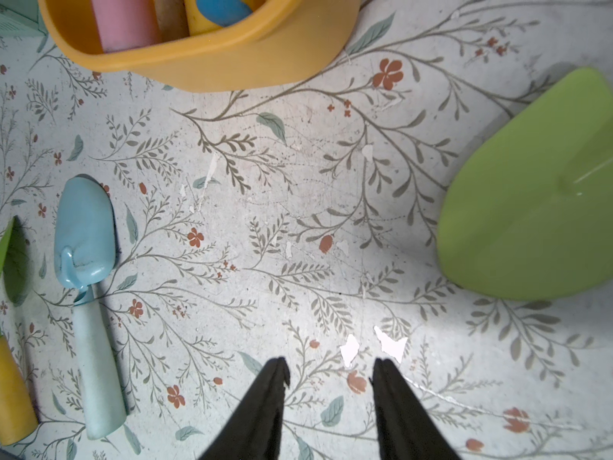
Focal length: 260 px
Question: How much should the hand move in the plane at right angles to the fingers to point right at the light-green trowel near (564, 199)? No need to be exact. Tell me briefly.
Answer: The move is 0.10 m right and 0.05 m up.

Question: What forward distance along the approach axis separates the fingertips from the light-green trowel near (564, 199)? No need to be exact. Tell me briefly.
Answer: That'd be 0.05 m.

